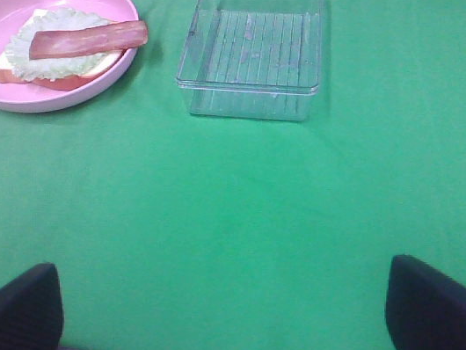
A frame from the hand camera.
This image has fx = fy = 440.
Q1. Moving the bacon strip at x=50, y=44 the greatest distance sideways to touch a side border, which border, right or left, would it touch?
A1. right

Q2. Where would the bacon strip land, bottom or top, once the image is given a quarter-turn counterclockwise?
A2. bottom

